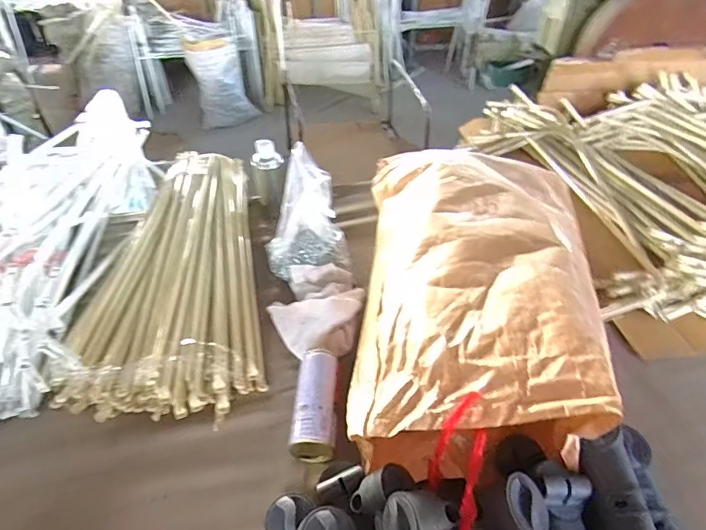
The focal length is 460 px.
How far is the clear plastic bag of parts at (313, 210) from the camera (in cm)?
89.8
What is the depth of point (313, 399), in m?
0.68
